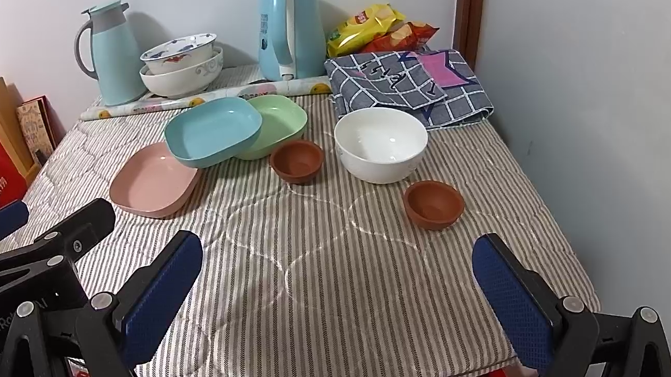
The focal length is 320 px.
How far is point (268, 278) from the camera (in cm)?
30.8
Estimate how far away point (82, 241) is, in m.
0.10
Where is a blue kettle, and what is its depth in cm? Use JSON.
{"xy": [292, 39], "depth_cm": 57.8}
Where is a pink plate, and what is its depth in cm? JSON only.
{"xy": [152, 186], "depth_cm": 41.2}
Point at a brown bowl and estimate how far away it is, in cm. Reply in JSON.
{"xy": [433, 205], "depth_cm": 36.9}
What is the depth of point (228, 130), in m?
0.46
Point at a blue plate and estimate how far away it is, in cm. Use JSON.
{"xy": [212, 132], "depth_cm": 45.9}
